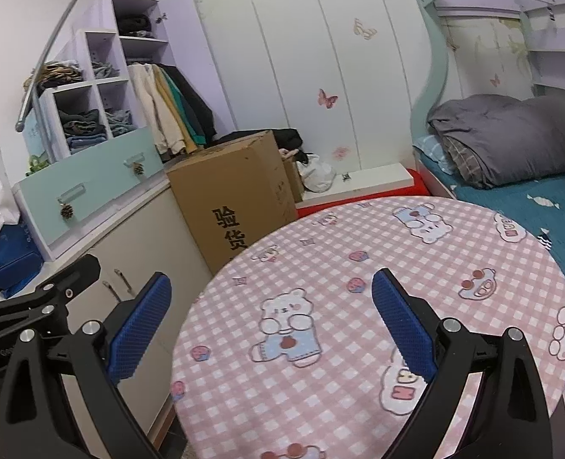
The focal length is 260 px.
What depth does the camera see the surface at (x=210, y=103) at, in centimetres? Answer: 147.8 centimetres
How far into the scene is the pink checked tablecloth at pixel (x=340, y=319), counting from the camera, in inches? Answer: 12.1 inches
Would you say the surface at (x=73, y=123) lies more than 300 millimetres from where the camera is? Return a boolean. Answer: True
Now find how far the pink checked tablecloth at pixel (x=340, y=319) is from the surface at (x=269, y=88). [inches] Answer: 59.7 inches
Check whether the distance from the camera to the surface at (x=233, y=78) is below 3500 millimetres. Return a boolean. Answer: True
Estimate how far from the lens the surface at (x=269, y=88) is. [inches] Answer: 56.9 inches
